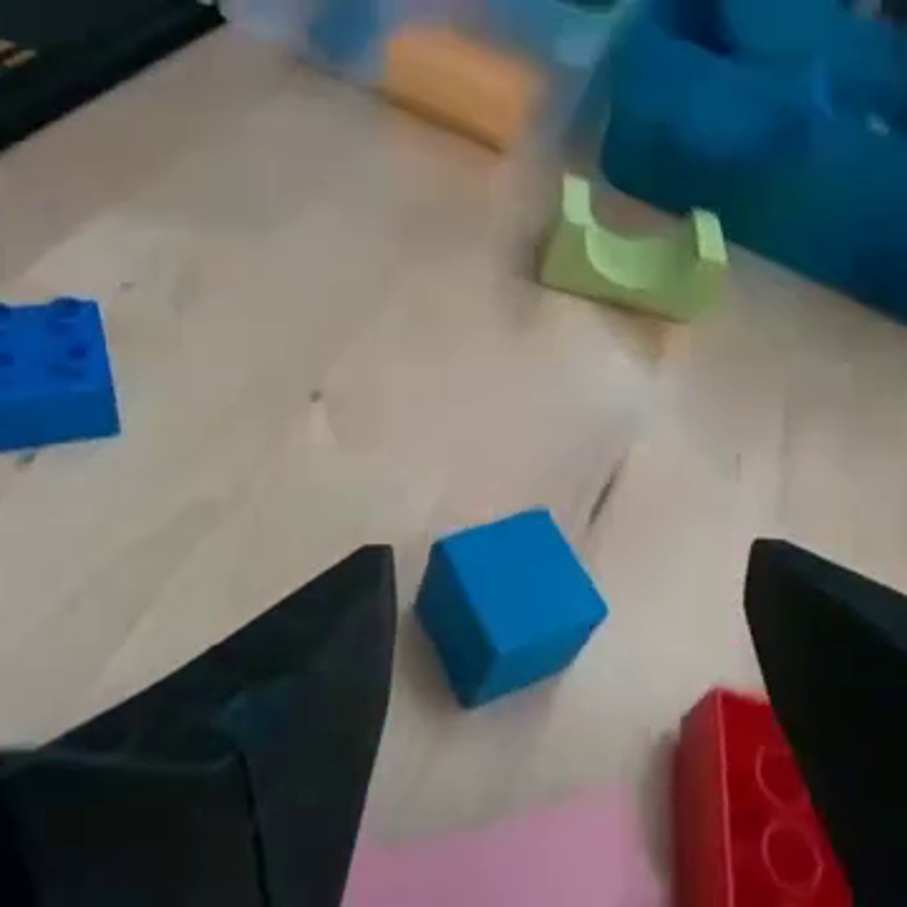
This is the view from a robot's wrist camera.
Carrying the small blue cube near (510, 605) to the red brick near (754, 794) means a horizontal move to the right in the frame.
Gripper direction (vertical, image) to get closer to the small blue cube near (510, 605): down.
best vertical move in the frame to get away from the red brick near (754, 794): up
